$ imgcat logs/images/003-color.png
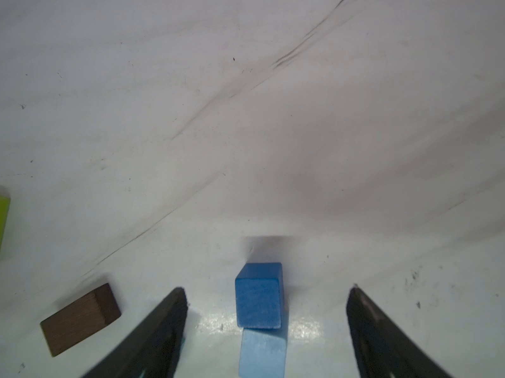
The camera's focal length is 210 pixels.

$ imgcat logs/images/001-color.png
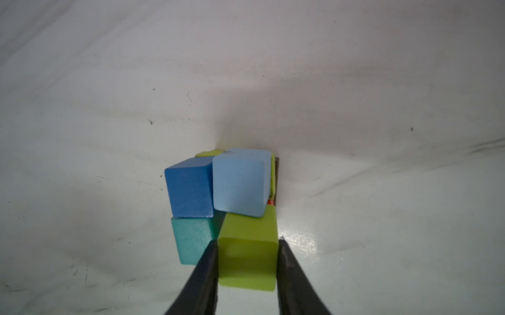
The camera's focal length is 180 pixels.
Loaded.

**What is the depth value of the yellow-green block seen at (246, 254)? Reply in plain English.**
Along the camera's viewing axis, the yellow-green block seen at (246, 254) is 85 mm out.

